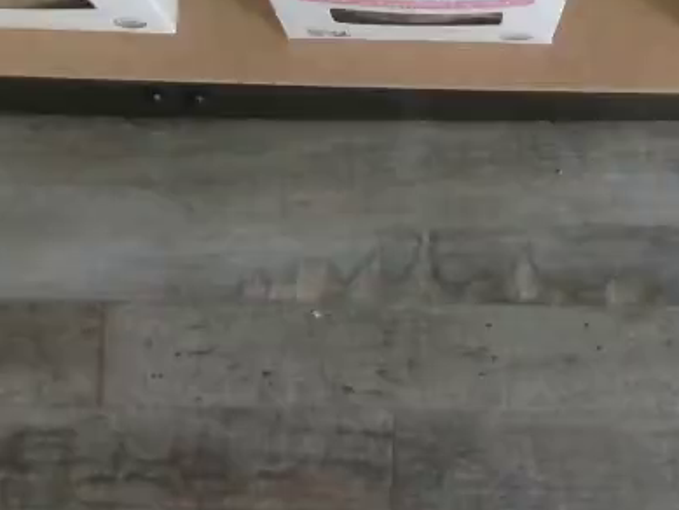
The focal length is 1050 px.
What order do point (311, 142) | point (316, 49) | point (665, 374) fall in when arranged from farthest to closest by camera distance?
point (311, 142) → point (665, 374) → point (316, 49)

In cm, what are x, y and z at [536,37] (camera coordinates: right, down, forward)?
(8.7, -9.5, 46.2)

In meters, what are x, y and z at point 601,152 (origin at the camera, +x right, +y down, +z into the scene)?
(0.134, -0.052, 0.534)

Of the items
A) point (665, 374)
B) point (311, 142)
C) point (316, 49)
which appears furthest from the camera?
point (311, 142)

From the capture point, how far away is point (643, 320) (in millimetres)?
521

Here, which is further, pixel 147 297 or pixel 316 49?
pixel 147 297

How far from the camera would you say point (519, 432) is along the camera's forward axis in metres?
0.520

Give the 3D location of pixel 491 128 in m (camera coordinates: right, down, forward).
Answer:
(0.078, -0.065, 0.541)

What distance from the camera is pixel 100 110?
561mm

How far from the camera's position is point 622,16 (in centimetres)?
46.9

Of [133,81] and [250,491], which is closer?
[133,81]

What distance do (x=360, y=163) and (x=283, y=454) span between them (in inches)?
6.07

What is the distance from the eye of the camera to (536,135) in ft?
1.766

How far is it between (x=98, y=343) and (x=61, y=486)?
74 millimetres

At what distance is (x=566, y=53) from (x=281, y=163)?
0.160m

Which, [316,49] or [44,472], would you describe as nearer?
[316,49]

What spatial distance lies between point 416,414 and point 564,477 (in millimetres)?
80

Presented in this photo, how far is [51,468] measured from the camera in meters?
0.543

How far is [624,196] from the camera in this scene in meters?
0.530

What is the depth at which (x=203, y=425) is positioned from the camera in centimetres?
53.8

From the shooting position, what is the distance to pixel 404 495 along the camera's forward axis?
52.2cm

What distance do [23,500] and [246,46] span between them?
0.837 feet

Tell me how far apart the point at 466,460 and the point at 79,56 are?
0.873ft
